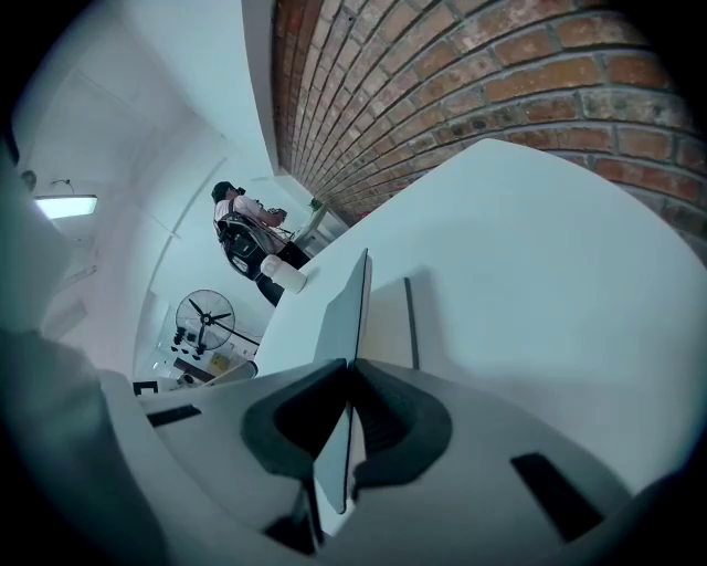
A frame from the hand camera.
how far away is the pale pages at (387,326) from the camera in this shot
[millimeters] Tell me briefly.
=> Close to 186 mm.
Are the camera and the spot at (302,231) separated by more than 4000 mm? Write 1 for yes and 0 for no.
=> 0
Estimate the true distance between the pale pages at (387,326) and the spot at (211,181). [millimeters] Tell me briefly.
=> Somewhere around 2684 mm.
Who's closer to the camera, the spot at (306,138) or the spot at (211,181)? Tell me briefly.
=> The spot at (306,138).
